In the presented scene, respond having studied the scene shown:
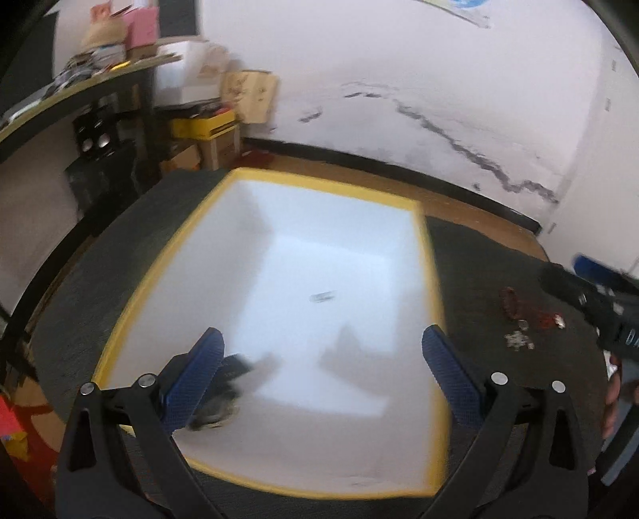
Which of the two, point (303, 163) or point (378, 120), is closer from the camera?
point (378, 120)

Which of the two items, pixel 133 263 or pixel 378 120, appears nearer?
pixel 133 263

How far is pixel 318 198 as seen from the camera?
31.0cm

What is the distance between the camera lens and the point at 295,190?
30.7 cm

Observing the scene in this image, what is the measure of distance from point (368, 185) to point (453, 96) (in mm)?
828

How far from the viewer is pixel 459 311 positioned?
324mm

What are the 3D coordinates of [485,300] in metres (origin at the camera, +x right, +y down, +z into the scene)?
(0.282, 0.071, 0.345)

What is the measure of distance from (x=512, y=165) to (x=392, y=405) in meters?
1.822

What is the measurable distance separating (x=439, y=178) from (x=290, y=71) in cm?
121.1

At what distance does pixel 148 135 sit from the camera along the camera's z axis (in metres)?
0.658

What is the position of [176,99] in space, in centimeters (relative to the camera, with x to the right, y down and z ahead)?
(-70.0, -77.6, 85.5)

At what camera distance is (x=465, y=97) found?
3.460 ft

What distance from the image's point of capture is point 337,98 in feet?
4.191

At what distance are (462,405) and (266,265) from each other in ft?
0.981

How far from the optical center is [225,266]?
1.049ft

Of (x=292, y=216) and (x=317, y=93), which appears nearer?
(x=292, y=216)

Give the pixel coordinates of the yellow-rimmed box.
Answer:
(433, 279)

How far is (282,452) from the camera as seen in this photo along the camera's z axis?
0.179 meters
